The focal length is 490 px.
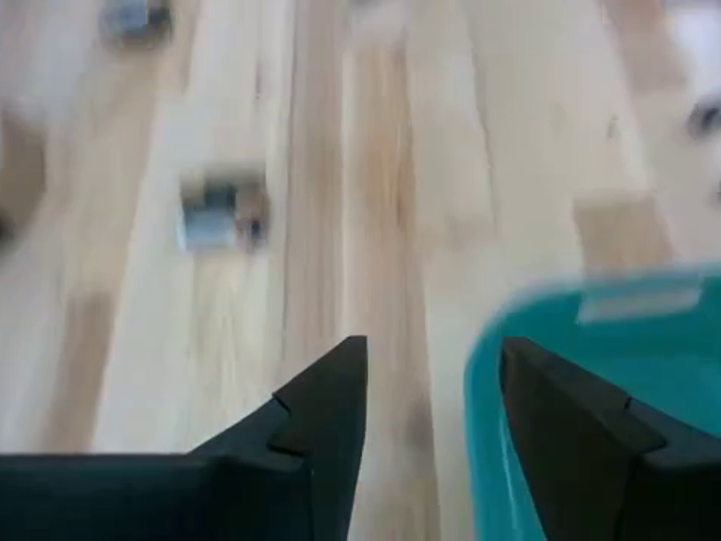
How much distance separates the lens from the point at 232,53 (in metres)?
0.361

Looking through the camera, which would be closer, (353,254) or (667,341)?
(667,341)

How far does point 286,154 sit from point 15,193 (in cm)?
16.7

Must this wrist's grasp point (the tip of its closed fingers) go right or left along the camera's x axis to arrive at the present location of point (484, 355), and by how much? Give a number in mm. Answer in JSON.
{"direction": "right", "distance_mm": 28}

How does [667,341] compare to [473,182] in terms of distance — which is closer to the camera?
[667,341]

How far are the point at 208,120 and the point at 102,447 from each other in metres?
0.210

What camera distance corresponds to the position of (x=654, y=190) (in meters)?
0.265

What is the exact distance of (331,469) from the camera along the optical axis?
0.068 metres

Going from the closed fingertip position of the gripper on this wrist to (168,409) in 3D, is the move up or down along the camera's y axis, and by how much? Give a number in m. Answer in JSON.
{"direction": "down", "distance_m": 0.052}

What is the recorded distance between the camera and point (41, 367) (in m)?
0.278

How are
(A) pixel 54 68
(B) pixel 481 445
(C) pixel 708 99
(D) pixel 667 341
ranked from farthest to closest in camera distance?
1. (A) pixel 54 68
2. (C) pixel 708 99
3. (D) pixel 667 341
4. (B) pixel 481 445

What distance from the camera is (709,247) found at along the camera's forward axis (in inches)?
9.70

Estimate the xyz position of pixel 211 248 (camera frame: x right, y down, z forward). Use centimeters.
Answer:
(-8.8, -1.3, 29.3)

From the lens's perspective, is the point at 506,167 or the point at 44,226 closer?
the point at 506,167

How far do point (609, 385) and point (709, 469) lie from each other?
0.033m

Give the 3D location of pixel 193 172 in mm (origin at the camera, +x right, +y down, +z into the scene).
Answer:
(-107, -63, 321)

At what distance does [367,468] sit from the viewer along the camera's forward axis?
22.9 cm

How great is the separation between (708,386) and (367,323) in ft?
0.543

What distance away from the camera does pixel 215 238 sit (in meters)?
0.283

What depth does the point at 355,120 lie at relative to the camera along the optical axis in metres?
0.318

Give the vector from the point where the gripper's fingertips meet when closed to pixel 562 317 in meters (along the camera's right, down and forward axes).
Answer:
(0.067, -0.001, 0.088)

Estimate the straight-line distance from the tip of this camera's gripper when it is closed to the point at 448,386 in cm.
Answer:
13.8

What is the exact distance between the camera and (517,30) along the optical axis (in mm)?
331

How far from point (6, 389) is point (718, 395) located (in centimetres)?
36.3

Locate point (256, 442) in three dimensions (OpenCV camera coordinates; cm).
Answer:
(-1.3, 2.2, 6.2)

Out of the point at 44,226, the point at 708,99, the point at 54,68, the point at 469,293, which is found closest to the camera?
the point at 469,293

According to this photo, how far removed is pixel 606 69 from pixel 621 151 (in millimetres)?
65
